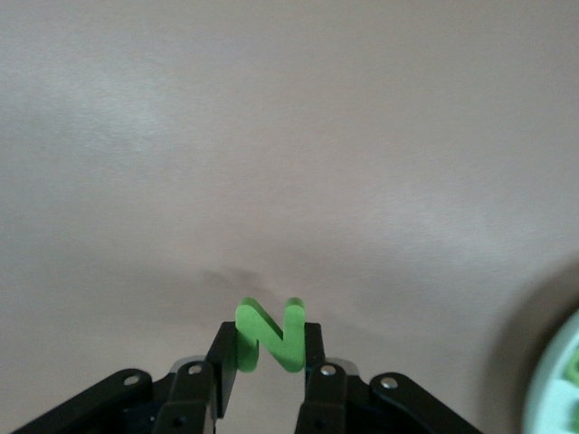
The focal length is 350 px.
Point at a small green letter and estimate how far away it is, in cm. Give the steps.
Pixel: (256, 327)
Endpoints: (238, 334), (304, 334)
Size in the image = 304 − 238 = 66 px
Physical size ≈ 2.8 cm
Distance = focal length × physical size / size in the image = 350 × 2.8 / 66 = 14.8 cm
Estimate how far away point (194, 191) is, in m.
0.185
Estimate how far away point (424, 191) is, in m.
0.196
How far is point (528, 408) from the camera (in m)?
0.208
